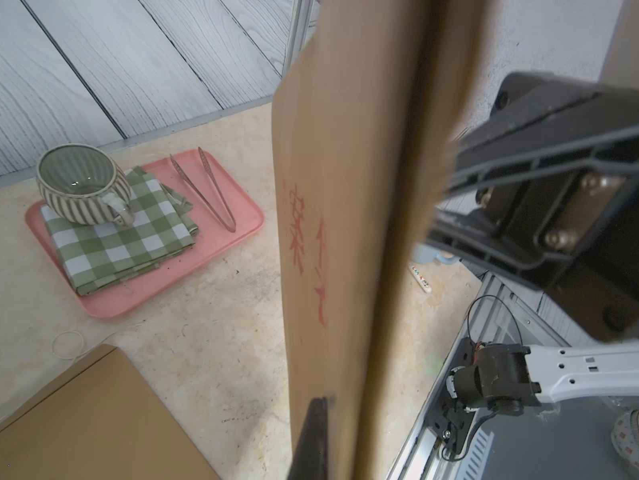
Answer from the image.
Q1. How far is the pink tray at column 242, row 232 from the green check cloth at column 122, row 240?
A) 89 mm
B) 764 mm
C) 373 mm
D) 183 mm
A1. D

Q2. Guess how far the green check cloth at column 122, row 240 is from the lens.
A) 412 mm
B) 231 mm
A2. A

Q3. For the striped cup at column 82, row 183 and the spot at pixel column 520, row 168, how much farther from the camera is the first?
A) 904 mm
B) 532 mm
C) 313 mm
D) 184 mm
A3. C

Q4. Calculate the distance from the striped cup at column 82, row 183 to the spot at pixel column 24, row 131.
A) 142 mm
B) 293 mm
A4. A

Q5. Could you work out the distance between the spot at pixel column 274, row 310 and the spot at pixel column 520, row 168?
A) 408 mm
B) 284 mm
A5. A

